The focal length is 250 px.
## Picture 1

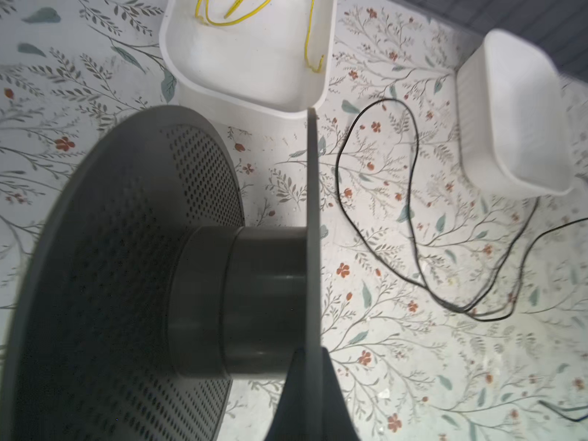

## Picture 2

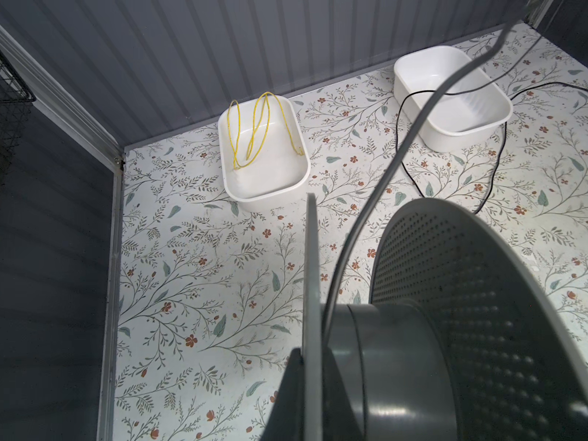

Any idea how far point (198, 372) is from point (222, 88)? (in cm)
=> I get 57.3 cm.
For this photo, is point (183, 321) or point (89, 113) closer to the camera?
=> Point (183, 321), I think.
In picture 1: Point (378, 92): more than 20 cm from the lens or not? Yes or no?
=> yes
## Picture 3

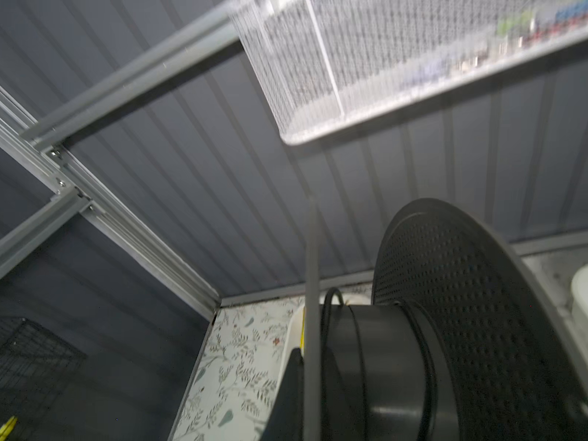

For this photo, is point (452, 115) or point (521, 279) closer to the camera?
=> Pretty sure it's point (521, 279).
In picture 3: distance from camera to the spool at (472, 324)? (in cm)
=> It's about 8.8 cm away.
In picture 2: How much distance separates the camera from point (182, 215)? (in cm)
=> Around 52.5 cm.
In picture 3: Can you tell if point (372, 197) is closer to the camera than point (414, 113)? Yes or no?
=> no
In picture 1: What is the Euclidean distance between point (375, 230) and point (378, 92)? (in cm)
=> 20.0 cm or so.
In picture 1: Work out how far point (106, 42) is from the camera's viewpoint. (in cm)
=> About 28.3 cm from the camera.
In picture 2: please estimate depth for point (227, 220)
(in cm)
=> About 50.4 cm.
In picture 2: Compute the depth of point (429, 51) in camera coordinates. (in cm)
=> I'd say 54.8 cm.
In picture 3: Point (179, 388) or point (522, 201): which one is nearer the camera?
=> Point (522, 201) is in front.
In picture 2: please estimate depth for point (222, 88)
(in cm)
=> Roughly 62.5 cm.
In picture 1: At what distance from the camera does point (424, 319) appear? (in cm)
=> Its depth is about 30.9 cm.
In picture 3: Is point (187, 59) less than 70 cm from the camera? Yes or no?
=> yes
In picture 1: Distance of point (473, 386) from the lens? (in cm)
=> It's 30.6 cm away.
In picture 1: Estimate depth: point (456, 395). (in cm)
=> Roughly 29.8 cm from the viewpoint.
